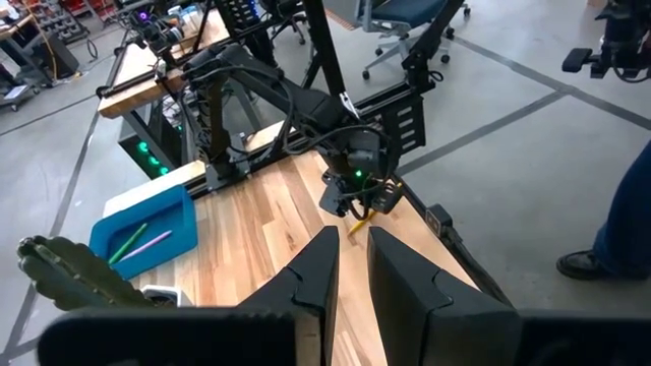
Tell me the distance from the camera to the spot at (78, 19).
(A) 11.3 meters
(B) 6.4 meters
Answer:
B
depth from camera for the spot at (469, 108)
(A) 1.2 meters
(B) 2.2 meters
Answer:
B
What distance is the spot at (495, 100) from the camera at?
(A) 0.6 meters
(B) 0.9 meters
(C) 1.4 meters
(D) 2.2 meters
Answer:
D
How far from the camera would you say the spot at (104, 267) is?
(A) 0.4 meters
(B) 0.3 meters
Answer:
A
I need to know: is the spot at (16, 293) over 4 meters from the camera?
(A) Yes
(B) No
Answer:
B
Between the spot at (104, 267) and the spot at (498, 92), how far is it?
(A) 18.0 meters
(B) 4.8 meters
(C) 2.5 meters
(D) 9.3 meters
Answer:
C
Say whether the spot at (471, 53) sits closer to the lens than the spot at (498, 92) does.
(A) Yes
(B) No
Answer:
B
